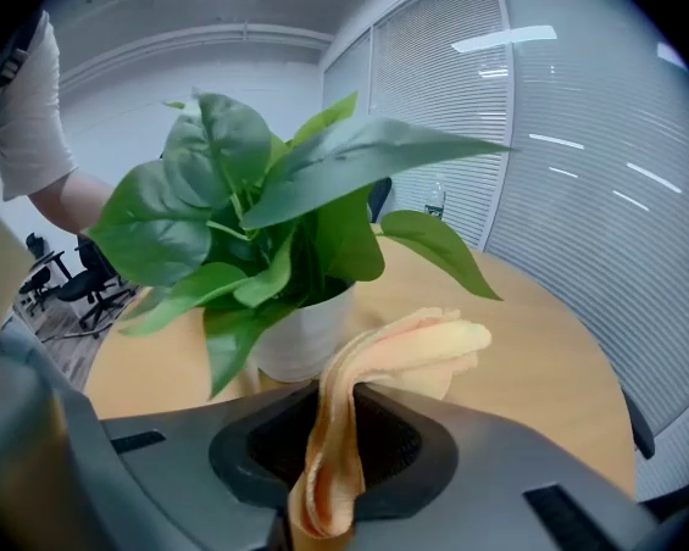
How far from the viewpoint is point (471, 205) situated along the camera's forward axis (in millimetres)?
744

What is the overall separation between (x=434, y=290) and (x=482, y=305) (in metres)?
0.094

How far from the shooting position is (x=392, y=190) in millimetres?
1196

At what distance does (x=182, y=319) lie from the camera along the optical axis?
0.196m

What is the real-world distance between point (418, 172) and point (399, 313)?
103.0 cm

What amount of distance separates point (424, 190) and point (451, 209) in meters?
0.207

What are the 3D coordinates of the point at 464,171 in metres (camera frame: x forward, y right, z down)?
(0.734, 0.561, -0.497)

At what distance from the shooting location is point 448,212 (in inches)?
33.86

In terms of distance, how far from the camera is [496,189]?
613mm

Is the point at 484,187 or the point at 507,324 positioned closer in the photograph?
the point at 507,324

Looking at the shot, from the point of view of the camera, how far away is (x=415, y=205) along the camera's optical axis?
1.046 meters

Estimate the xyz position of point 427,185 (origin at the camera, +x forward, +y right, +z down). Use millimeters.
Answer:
(941, 461, -503)

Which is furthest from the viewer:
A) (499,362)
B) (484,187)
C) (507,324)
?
(484,187)

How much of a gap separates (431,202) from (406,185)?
0.585 m

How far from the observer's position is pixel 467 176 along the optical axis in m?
0.725

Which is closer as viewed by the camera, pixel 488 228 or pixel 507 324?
pixel 507 324

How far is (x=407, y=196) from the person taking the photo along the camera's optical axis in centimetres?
108.4

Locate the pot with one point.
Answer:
[303, 339]

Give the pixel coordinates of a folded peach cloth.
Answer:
(393, 356)
